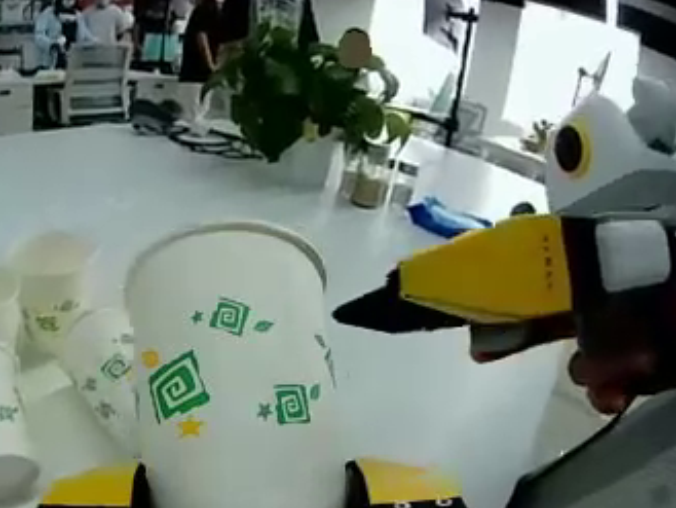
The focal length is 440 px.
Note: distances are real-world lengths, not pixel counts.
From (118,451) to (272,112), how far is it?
2.091ft

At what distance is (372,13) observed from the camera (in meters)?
5.68

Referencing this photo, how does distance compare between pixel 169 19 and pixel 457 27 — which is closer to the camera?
pixel 457 27

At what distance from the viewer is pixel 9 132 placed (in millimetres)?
2090

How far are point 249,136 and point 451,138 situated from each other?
169.2 centimetres

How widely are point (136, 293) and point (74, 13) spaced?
482.4cm

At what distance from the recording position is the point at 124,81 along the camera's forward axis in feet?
8.67

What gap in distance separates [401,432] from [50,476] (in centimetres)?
25.5

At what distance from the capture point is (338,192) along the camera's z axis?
866mm

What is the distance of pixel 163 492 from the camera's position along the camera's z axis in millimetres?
82

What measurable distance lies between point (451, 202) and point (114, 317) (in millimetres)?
870

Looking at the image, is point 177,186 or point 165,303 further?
point 177,186

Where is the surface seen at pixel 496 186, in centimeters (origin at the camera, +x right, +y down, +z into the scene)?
(53.0, -21.9, 136.0)

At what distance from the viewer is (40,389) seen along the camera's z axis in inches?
9.89

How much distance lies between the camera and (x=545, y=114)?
4932 mm

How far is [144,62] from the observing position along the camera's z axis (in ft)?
11.52

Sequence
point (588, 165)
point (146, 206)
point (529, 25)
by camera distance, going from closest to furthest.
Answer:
point (588, 165), point (146, 206), point (529, 25)

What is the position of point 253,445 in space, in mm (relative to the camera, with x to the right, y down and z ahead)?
(-17, 41, 86)

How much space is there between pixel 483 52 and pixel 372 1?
5.833 feet

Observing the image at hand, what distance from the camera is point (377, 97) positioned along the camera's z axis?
0.76 m

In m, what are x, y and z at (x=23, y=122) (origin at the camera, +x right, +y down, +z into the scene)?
(-1.963, -0.878, 2.150)

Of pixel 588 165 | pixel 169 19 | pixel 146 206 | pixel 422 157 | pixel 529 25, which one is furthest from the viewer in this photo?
pixel 529 25

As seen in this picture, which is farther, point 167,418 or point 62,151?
point 62,151
